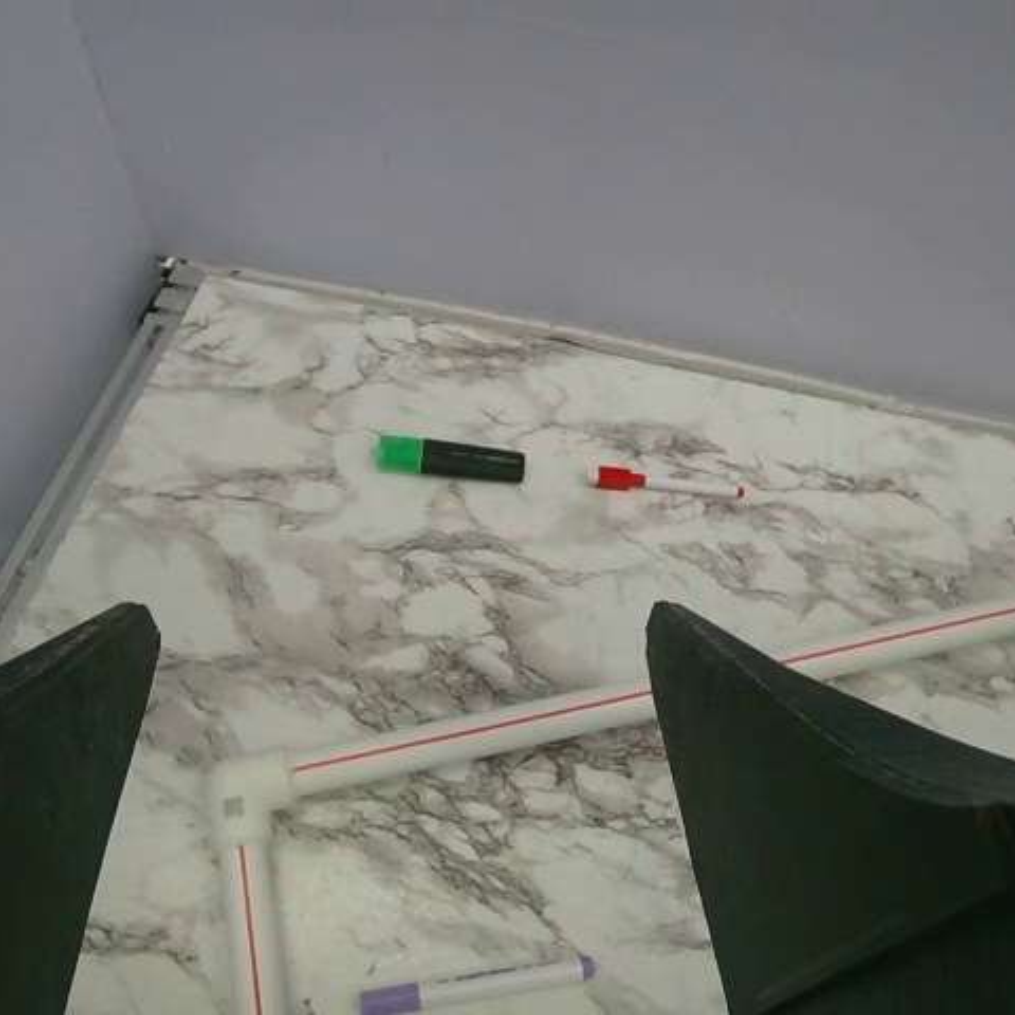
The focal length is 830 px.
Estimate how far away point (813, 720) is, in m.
0.090
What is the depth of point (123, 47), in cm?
55.7
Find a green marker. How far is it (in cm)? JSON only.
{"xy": [419, 455], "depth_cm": 58.6}
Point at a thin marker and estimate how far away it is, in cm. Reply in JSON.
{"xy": [504, 982], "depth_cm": 42.8}
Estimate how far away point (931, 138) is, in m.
0.484
